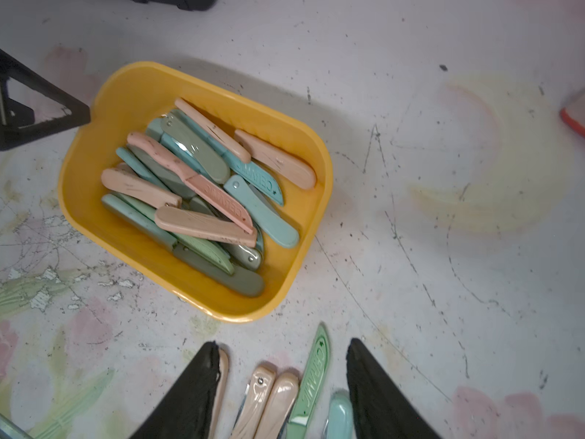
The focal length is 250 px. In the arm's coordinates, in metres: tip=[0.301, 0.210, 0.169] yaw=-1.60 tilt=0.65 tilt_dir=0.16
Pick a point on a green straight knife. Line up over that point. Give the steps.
Green straight knife: pixel (317, 363)
Spot straight below the gripper: (302, 299)
Error right in the picture ~ 0.014 m
Error up in the picture ~ -0.054 m
Picture right, in the arm's axes = (cos(yaw), sin(yaw)) = (cos(-1.60), sin(-1.60)) = (-0.029, -1.000)
Picture up, in the arm's axes = (-sin(yaw), cos(yaw)) = (1.000, -0.029)
Move = error right * picture right + error up * picture up = 0.014 * (-0.029, -1.000) + (-0.054) * (1.000, -0.029) = (-0.054, -0.012) m
Goal = tip + move = (0.301, 0.210) + (-0.054, -0.012) = (0.247, 0.198) m
Distance to move = sqrt((-0.054)**2 + (-0.012)**2) = 0.055 m
Lined up before moving (within 0.02 m)? 0.055 >= 0.02, so no
